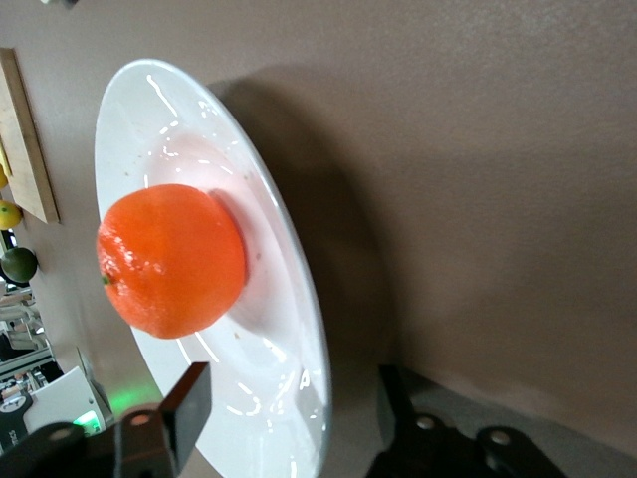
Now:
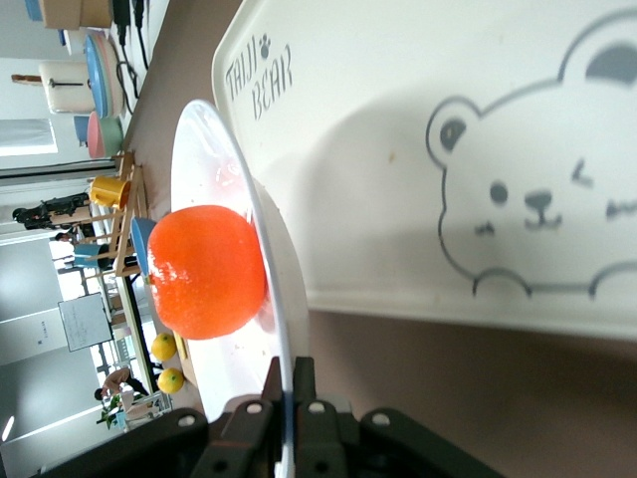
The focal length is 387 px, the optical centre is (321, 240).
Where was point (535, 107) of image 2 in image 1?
out of view
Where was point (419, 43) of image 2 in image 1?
out of view
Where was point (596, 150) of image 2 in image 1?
out of view
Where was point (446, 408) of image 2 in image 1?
[189, 29]
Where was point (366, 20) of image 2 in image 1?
out of view
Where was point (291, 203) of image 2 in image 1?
out of view
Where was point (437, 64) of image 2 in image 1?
out of view
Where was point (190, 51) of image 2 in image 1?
out of view
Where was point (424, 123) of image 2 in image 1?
out of view
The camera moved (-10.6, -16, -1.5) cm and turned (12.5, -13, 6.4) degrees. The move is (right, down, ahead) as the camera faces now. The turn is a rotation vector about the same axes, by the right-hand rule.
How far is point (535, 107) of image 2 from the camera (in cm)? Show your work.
In image 1: out of view, so can't triangulate
Depth by eye ≈ 15.8 cm
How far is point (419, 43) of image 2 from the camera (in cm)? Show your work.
In image 1: out of view, so can't triangulate
Depth by eye ≈ 19.8 cm
